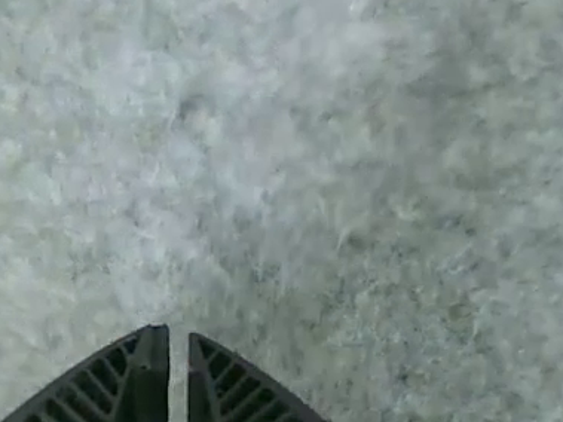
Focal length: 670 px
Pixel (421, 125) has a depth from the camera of 7 in.
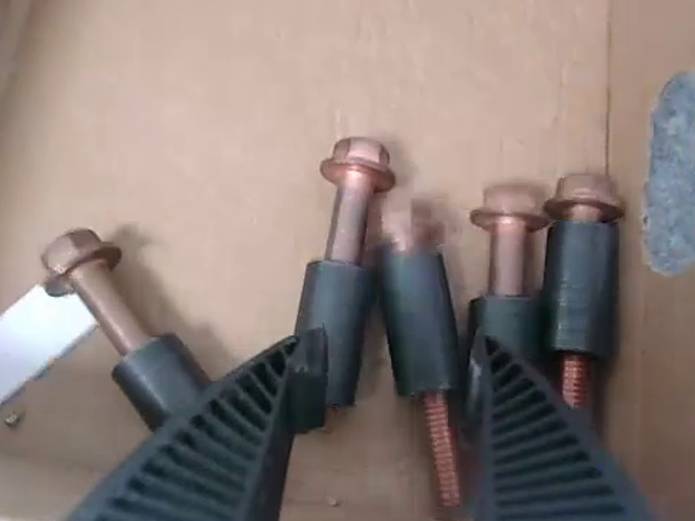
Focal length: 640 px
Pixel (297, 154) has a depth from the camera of 7 in.
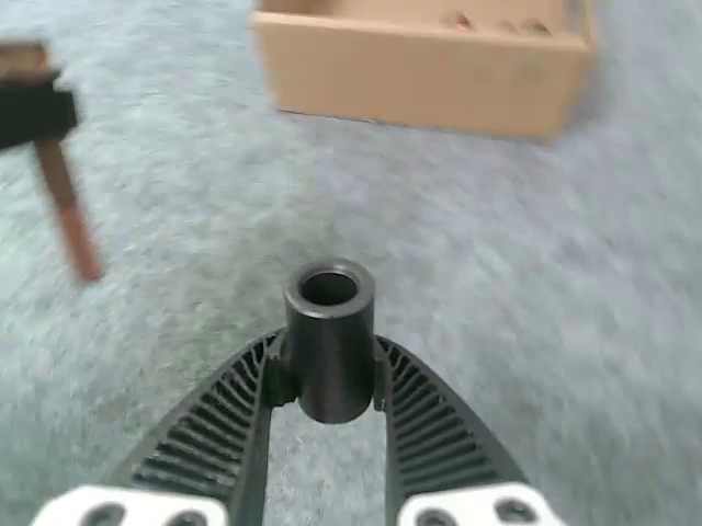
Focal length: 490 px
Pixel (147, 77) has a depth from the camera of 14 in.
